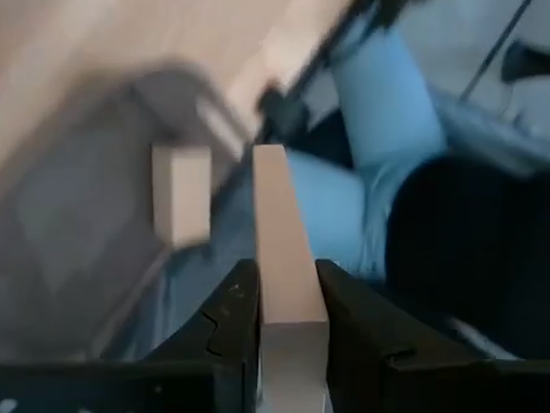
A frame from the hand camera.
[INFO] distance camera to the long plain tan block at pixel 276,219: 118 millimeters
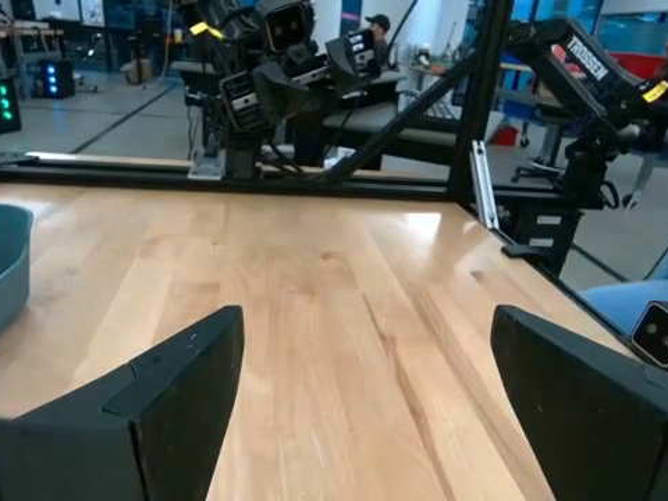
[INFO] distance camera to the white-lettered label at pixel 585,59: 777 millimeters
